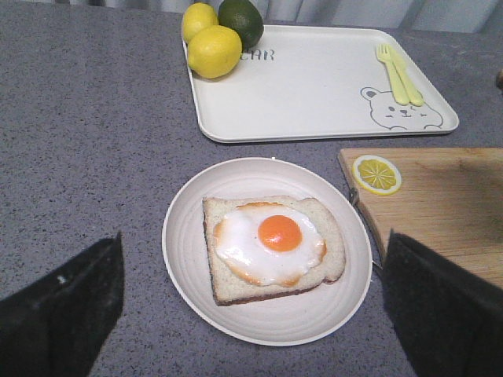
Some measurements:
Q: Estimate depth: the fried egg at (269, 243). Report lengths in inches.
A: 14.1 inches, roughly.
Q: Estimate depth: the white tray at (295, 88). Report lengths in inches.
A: 22.3 inches, roughly.
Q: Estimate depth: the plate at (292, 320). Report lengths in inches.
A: 13.3 inches, roughly.
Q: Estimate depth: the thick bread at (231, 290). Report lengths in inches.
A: 13.1 inches, roughly.
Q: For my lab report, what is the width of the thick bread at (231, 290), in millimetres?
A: 134 millimetres, roughly.
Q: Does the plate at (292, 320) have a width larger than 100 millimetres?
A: yes
